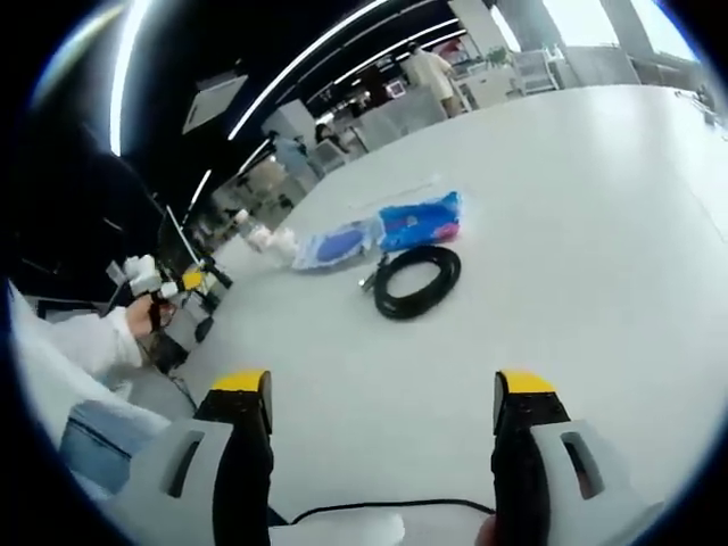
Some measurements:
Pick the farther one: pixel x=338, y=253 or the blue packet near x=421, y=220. Pixel x=338, y=253.
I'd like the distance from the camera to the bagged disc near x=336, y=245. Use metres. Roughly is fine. Approx. 0.46 metres.
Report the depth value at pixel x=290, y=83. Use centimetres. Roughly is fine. Approx. 393 centimetres.
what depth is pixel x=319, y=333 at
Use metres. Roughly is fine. Approx. 0.31 metres.
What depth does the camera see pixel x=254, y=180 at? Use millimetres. Approx. 4540 millimetres.
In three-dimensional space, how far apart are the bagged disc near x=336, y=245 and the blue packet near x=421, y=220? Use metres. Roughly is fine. Approx. 0.18 metres.
